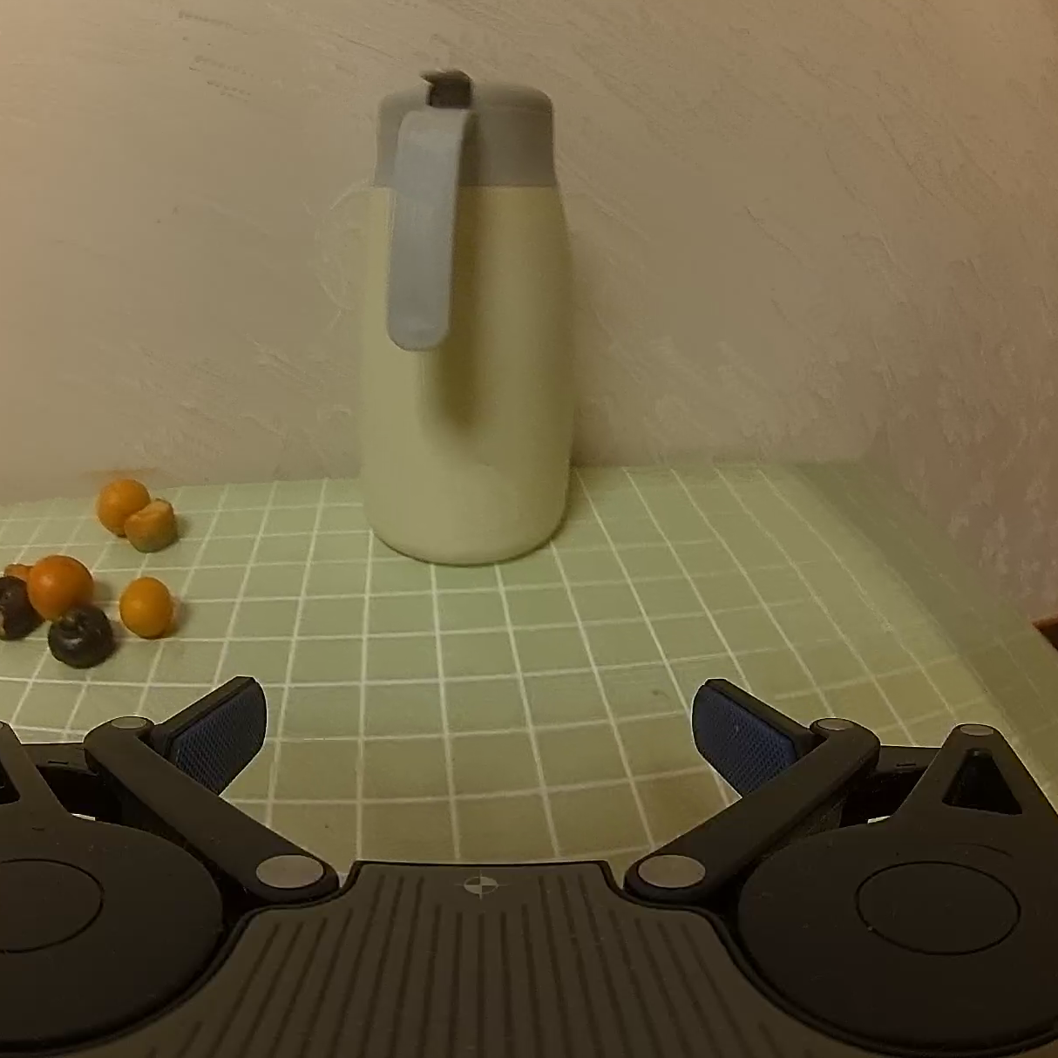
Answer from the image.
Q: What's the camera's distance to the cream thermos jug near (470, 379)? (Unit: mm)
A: 317 mm
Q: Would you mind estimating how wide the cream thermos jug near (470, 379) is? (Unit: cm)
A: 11.1 cm
